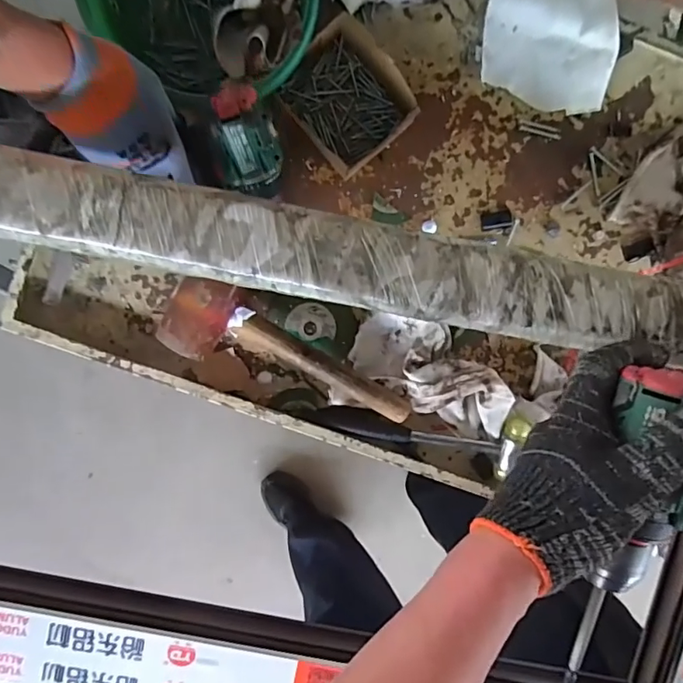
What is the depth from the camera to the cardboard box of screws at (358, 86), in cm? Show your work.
Edge pixels: (314, 38), (397, 137)
True size parallel to the image plane ≈ 14.0 cm
Size in pixels = √((397 − 314)² + (137 − 38)²) = 129 px
Focal length ≈ 500 px
Distance = focal length × true size / size in pixels = 500 × 14.0 / 129 = 54.3 cm
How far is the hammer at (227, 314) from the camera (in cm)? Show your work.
Edge pixels: (155, 330), (411, 410)
True size parallel to the image plane ≈ 29.6 cm
Size in pixels = √((411 − 155)² + (410 − 330)²) = 268 px
Distance = focal length × true size / size in pixels = 500 × 29.6 / 268 = 55.2 cm
